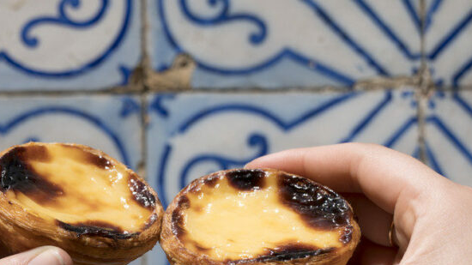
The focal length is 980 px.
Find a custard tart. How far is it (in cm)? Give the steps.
Location: (256, 228)
Endpoints: (160, 230), (357, 225)
Apparent span = √((357 − 160)² + (230 − 225)²) = 197 px
Actual span ≈ 7.5 cm
Distance = focal length × actual span ÷ apparent span = 980 × 7.5 ÷ 197 = 37.3 cm
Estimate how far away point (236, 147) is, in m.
0.48
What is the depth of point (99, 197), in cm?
38.1
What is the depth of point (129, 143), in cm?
48.4
